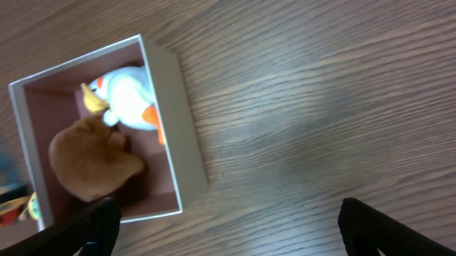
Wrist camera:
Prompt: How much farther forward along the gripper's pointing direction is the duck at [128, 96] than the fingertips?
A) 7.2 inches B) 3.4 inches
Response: A)

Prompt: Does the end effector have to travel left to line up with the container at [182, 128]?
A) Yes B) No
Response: A)

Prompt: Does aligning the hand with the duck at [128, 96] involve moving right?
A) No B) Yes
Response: A)

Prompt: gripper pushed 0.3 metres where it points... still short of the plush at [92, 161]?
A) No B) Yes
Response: A)

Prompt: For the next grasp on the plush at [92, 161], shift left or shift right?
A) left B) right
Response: A)

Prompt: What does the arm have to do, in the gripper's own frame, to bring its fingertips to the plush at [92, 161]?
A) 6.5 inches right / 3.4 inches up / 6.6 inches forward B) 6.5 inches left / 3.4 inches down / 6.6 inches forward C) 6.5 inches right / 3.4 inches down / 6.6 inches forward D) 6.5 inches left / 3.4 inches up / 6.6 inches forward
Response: B)

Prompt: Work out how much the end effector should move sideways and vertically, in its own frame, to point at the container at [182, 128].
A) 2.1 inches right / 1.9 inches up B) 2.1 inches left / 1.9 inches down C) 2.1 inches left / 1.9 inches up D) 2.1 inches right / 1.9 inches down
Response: B)

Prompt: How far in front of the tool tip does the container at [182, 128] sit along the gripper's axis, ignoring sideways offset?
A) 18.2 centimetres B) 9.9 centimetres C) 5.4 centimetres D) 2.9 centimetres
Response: A)

